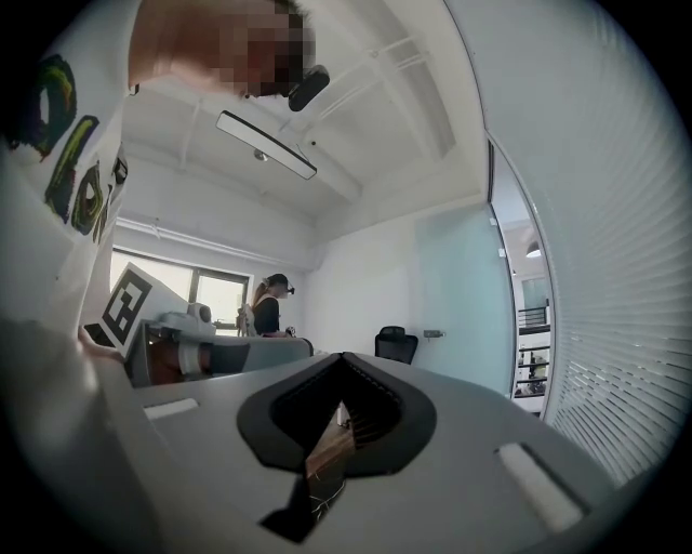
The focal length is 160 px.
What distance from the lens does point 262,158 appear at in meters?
1.599

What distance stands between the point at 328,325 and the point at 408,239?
1.791 metres

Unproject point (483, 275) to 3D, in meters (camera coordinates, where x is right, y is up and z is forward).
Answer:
(1.389, -0.024, 1.368)

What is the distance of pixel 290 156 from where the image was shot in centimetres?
153.4

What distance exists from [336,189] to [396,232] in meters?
1.235

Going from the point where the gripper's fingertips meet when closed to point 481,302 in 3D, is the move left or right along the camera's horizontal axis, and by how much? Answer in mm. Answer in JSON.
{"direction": "right", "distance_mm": 1348}

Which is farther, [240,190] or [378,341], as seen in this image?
[240,190]

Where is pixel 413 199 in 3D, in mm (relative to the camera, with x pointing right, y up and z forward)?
(972, 1065, 2159)

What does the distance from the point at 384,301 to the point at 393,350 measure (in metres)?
0.611

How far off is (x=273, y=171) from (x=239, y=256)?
1.542 m

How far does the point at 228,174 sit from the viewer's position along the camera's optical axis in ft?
7.110

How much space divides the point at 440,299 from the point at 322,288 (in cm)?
190.8

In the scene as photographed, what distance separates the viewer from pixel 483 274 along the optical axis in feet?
4.495

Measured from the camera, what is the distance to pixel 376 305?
6.921 feet

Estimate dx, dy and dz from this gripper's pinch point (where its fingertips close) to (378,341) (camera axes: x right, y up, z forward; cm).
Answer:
(40.4, -78.4, 178.5)

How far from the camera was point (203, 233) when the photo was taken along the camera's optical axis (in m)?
1.905

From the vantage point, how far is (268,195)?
2.780m

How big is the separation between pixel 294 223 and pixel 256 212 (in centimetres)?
78.5

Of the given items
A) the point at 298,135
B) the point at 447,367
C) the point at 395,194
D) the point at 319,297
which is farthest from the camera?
the point at 319,297

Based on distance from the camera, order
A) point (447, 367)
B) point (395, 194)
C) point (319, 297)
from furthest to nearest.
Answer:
point (319, 297) → point (395, 194) → point (447, 367)

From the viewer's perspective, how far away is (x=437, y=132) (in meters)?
1.682

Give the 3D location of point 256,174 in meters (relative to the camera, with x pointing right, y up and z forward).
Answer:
(-1.501, 1.645, 2.294)

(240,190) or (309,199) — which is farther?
(309,199)

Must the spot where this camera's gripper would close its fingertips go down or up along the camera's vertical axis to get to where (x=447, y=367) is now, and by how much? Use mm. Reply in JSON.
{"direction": "down", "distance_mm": 925}

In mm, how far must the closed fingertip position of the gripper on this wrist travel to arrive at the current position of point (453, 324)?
1823

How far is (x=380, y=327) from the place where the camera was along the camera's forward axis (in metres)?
2.008

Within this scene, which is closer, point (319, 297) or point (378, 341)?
point (378, 341)
